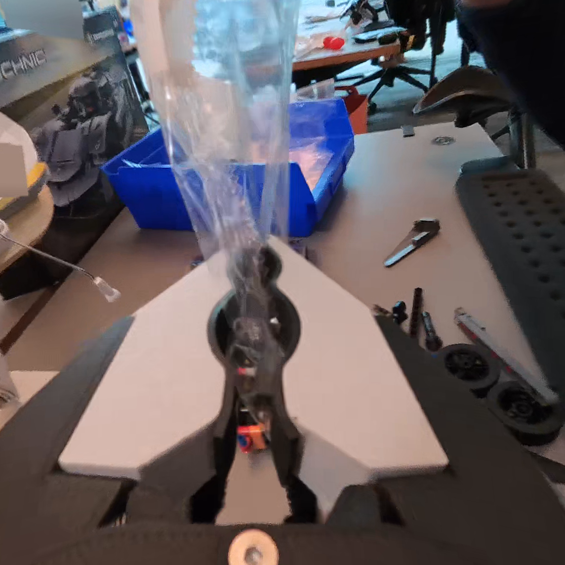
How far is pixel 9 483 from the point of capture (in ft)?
0.19

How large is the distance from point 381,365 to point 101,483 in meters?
0.06

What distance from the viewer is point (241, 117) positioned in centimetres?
10.3

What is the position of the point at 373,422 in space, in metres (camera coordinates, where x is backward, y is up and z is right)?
(-0.071, -0.025, 0.016)

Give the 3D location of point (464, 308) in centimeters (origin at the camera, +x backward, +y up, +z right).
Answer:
(-36.4, -2.3, 15.9)

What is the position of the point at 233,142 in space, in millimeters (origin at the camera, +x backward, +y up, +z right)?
(-103, 36, -13)

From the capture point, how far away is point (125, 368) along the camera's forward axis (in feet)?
0.26

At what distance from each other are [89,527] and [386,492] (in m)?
0.04

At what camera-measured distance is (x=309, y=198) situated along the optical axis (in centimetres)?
44.7

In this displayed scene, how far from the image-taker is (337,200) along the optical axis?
0.55 meters

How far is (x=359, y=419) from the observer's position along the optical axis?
2.83 inches

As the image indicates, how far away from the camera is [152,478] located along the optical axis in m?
0.06

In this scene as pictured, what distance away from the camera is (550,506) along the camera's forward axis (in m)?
0.06

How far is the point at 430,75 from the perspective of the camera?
2.73 meters
